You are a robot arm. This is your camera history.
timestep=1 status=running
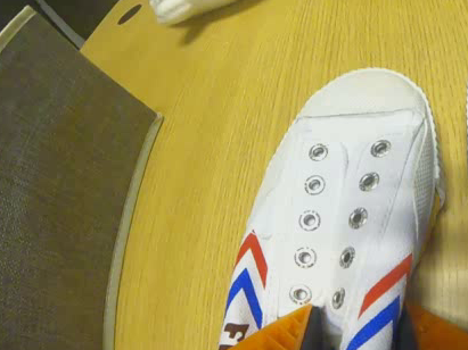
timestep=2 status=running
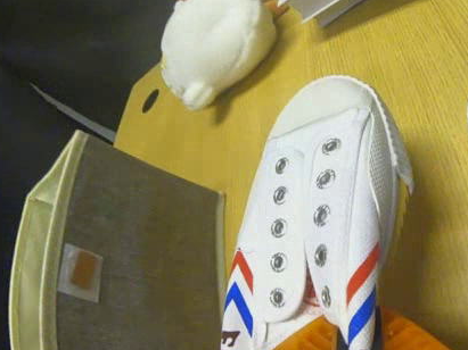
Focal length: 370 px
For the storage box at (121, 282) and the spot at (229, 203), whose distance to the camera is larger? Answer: The spot at (229, 203).
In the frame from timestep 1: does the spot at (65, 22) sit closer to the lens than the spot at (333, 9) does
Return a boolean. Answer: False
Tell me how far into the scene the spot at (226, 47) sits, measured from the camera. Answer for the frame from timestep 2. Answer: The camera is 0.415 m from the spot at (226, 47).
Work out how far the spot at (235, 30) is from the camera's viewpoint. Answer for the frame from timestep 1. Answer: The depth is 0.371 m.
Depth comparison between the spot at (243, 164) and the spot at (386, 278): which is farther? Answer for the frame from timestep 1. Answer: The spot at (243, 164) is the farther one.
